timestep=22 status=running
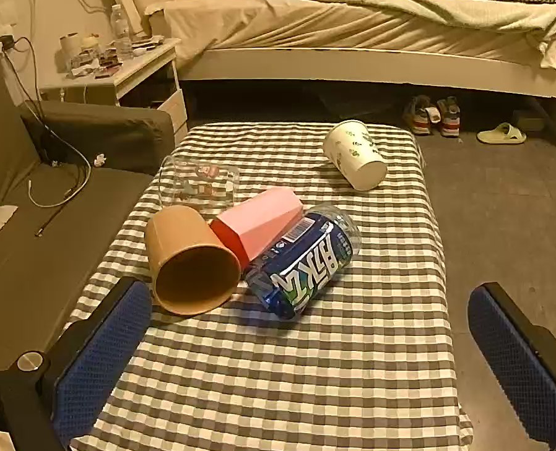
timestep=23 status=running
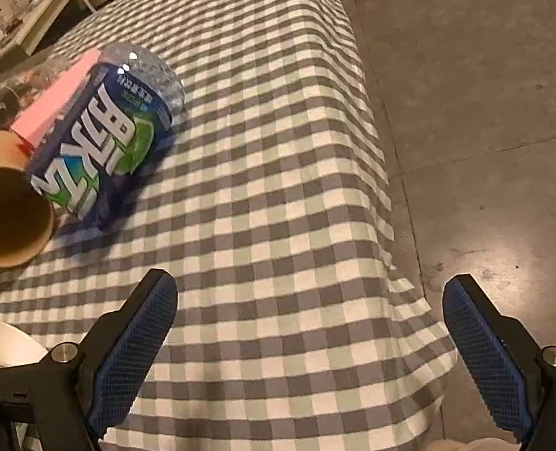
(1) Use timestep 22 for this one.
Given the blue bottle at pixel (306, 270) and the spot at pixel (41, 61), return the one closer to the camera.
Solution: the blue bottle at pixel (306, 270)
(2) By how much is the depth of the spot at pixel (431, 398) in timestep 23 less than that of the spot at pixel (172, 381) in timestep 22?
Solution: 17.6 cm
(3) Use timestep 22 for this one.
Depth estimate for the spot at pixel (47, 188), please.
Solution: 93.8 cm
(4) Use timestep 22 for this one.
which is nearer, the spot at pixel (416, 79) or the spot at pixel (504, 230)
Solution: the spot at pixel (504, 230)
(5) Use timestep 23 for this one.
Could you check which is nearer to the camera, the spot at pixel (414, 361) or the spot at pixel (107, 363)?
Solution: the spot at pixel (107, 363)
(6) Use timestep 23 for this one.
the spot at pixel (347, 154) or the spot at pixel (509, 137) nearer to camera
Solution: the spot at pixel (347, 154)
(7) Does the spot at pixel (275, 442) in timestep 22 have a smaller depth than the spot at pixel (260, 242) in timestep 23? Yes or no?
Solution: no
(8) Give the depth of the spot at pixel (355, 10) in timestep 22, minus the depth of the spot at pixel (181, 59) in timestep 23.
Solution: 98.3 cm
